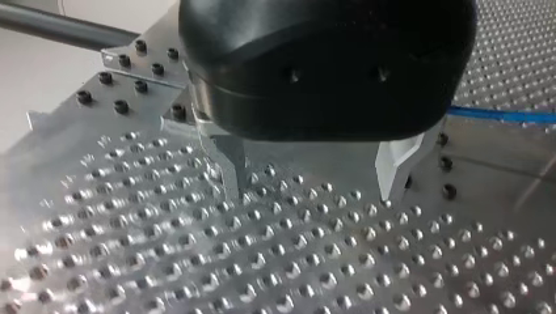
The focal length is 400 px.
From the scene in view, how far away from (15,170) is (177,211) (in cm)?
10.6

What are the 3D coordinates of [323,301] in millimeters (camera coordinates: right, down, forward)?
(22, 72, 210)

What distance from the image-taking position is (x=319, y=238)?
0.784ft

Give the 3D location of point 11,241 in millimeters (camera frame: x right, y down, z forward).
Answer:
(-144, 41, 213)

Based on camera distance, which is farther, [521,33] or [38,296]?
[521,33]

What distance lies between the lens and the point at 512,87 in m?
0.410

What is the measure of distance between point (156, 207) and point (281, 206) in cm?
7.6

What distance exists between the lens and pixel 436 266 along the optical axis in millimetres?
236

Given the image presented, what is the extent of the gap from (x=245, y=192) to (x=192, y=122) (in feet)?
0.246

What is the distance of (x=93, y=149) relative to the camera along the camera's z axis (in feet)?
0.885

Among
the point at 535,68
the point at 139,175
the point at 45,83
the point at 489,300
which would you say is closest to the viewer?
the point at 489,300

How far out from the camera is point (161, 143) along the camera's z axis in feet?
0.935

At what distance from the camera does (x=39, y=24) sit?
0.439 meters

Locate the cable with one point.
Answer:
[504,117]

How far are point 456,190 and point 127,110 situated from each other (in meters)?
0.250

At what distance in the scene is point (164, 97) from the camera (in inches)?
12.66

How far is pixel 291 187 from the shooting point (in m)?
0.266

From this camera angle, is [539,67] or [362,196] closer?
[362,196]
